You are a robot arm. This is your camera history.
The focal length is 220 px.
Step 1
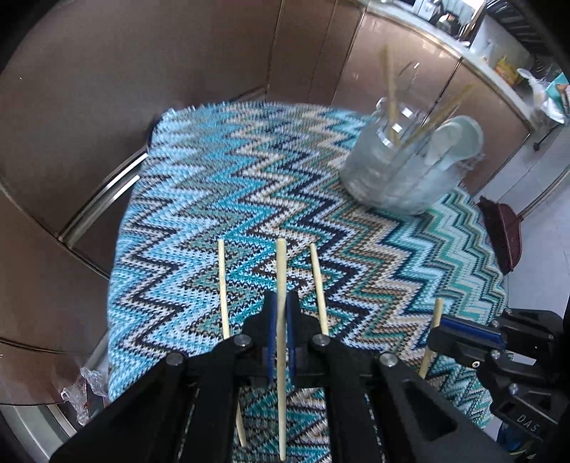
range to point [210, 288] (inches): 7
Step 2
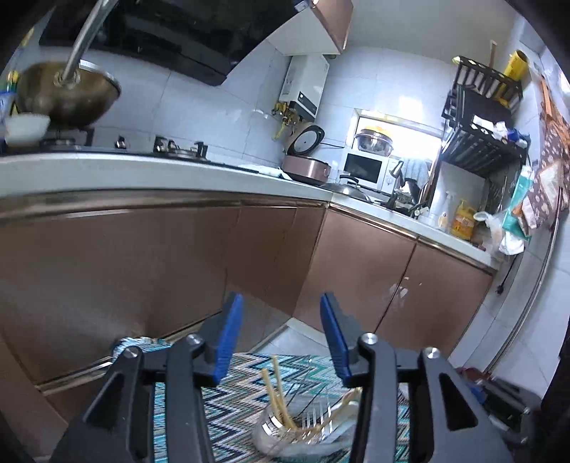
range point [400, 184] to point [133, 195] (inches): 50
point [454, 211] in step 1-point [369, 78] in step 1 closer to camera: point [454, 211] in step 1
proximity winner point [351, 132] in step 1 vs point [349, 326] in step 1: point [349, 326] in step 1
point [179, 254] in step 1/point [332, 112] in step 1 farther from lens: point [332, 112] in step 1
